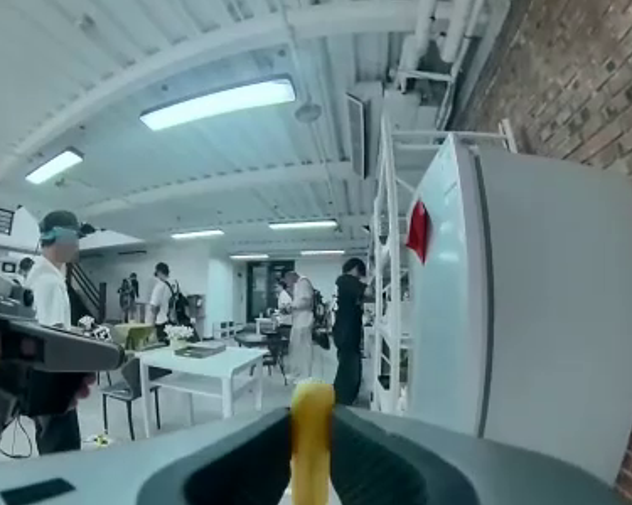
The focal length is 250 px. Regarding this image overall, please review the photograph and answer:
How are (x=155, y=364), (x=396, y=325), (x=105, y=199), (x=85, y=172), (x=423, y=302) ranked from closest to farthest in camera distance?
(x=423, y=302)
(x=396, y=325)
(x=155, y=364)
(x=85, y=172)
(x=105, y=199)

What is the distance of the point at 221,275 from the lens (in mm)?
4295

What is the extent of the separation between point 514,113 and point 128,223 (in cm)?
537.0

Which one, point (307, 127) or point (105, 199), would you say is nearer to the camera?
point (307, 127)

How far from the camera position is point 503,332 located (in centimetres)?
40.9

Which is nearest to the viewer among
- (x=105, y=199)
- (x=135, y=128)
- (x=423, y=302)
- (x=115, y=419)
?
(x=423, y=302)

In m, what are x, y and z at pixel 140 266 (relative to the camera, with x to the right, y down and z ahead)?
(-3.243, 0.193, 4.183)

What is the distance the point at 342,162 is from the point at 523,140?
7.702ft

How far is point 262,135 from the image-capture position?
2.655 meters

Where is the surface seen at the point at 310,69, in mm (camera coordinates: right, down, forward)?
(-35, -1460, 1852)

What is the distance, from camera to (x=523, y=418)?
1.197ft

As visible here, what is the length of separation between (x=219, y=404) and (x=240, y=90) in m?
2.908

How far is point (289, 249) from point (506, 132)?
378.2cm

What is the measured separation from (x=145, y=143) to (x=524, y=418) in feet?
11.728

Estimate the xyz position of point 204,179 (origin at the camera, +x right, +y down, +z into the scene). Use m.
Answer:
(-1.568, -1.070, 3.454)

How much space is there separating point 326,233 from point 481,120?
10.519ft

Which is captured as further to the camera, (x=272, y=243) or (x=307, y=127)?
(x=272, y=243)

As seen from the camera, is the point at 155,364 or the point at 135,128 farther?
the point at 135,128

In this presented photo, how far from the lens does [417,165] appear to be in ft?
4.061

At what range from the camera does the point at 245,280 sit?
4.632m

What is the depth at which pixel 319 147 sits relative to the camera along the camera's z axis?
2.889m

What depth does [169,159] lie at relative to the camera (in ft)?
9.493

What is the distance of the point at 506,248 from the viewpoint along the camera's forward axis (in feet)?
1.436
